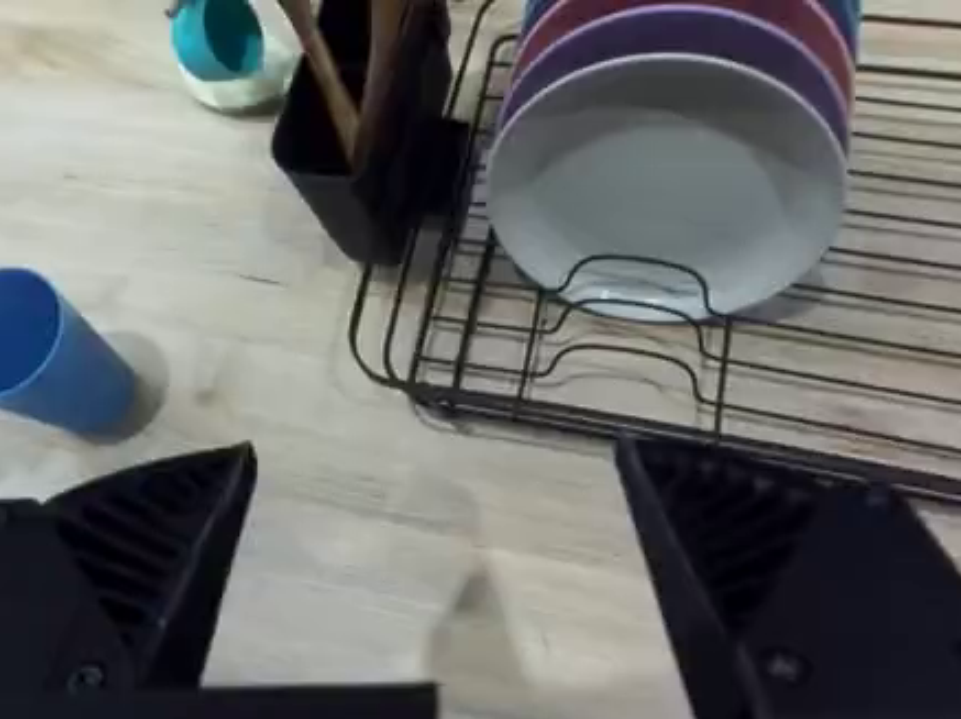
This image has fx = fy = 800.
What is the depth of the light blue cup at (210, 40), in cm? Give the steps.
True span: about 6.1 cm
Edge pixels: (172, 40), (262, 40)
Span in pixels = 262 - 172 = 90 px
Distance from the camera = focal length * true span / span in pixels = 800 * 6.1 / 90 = 54.2 cm
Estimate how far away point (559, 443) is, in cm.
46.4
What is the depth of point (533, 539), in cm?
44.9
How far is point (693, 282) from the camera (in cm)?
45.6
